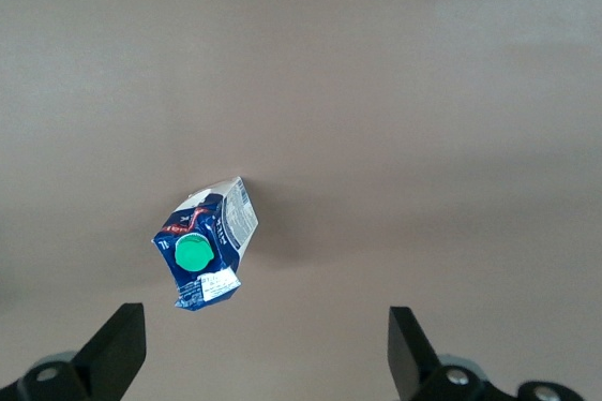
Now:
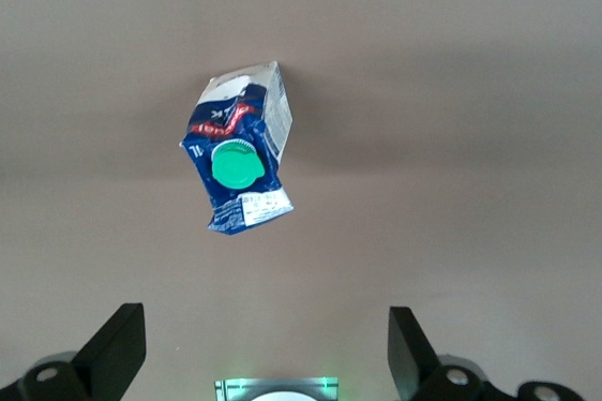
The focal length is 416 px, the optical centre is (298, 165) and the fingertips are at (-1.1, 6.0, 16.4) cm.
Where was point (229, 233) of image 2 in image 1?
[192, 309]
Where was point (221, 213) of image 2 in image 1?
[184, 292]
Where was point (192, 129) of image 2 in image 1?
[162, 229]
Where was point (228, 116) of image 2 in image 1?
[191, 218]
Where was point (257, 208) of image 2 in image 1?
[213, 286]
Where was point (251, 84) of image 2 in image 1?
[210, 193]
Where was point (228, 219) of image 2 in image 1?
[191, 297]
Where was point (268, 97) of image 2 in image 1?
[228, 203]
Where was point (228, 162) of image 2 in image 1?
[186, 250]
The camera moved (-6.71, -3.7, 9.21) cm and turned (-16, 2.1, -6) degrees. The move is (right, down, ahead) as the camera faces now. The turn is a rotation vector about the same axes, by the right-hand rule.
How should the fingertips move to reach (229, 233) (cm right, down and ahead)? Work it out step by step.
Same point in image 1: (192, 309)
Lens distortion: small
With the camera's turn undone = (192, 309) rotated by (16, -2.1, 6) degrees = (173, 177)
Parallax in x = 173 - 229 = -56 px
Pixels from centre = 173 - 298 = -125 px
Depth = (focal length * move right - pixels from centre * move ahead) / parallax = (416 * (-6.71) - (-125) * 9.21) / (-56) = (-2791.36 - (-1151.25)) / (-56) = -1640.11 / (-56) = 29.3 cm
Right of the camera = (x - centre x) * depth / focal length = (229 - 298) * 29.3 / 416 = -4.9 cm
Down from the camera = (y - centre y) * depth / focal length = (233 - 165) * 29.3 / 416 = 4.8 cm
Offset = (right, down, depth) - fingertips = (-4.9, 4.8, 29.3) - (-1.1, 6.0, 16.4) = (-3.8, -1.2, 12.9) cm
Is that point where the fingertips would close? no
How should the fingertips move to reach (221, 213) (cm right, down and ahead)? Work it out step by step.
Same point in image 1: (184, 292)
Lens distortion: small
With the camera's turn undone = (184, 292) rotated by (16, -2.1, 6) degrees = (166, 160)
Parallax in x = 166 - 221 = -55 px
Pixels from centre = 166 - 298 = -132 px
Depth = (focal length * move right - pixels from centre * move ahead) / parallax = (416 * (-6.71) - (-132) * 9.21) / (-55) = (-2791.36 - (-1215.72)) / (-55) = -1575.64 / (-55) = 28.6 cm
Right of the camera = (x - centre x) * depth / focal length = (221 - 298) * 28.6 / 416 = -5.3 cm
Down from the camera = (y - centre y) * depth / focal length = (213 - 165) * 28.6 / 416 = 3.3 cm
Offset = (right, down, depth) - fingertips = (-5.3, 3.3, 28.6) - (-1.1, 6.0, 16.4) = (-4.2, -2.7, 12.2) cm
Is that point where the fingertips would close? no
